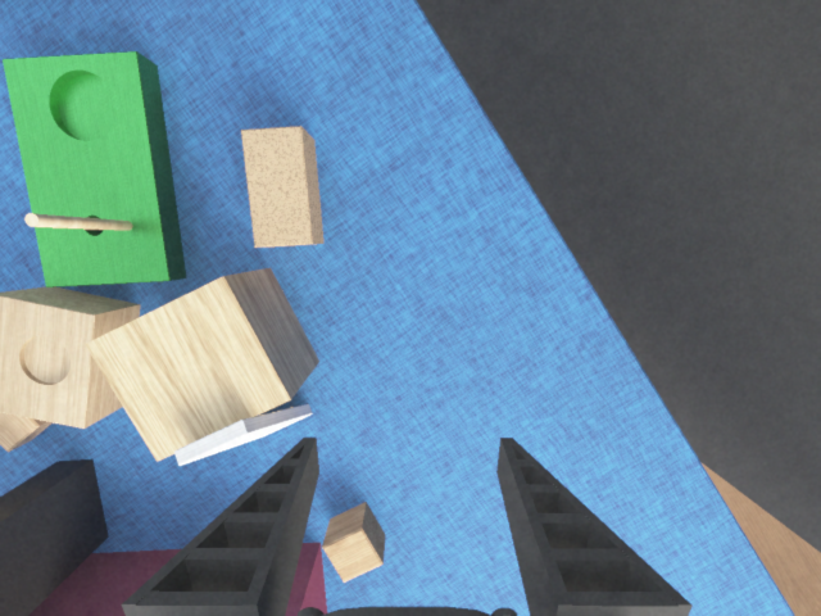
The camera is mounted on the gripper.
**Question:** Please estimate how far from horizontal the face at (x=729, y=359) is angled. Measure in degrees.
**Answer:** 90

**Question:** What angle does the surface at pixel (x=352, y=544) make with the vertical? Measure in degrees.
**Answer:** 90

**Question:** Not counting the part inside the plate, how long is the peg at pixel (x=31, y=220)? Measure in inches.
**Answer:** 2.7

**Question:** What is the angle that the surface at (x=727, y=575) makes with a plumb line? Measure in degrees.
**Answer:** 90

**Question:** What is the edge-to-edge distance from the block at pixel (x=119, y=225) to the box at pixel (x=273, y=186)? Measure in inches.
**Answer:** 2.5

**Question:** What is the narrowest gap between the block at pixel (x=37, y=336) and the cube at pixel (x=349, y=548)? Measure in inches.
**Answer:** 7.0

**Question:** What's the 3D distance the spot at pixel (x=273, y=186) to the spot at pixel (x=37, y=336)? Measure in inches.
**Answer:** 7.1

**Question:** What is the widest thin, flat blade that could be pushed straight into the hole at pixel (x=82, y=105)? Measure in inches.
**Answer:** 1.7

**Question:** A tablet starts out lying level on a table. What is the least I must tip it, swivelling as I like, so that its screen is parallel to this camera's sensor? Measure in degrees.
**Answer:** 9

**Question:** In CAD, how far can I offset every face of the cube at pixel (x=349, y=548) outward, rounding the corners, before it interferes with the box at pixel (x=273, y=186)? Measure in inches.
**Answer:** 7.9

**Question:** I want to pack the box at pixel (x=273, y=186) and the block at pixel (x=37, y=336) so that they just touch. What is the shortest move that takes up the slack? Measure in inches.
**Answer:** 4.2

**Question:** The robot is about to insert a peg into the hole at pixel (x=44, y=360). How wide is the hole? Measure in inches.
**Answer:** 1.3

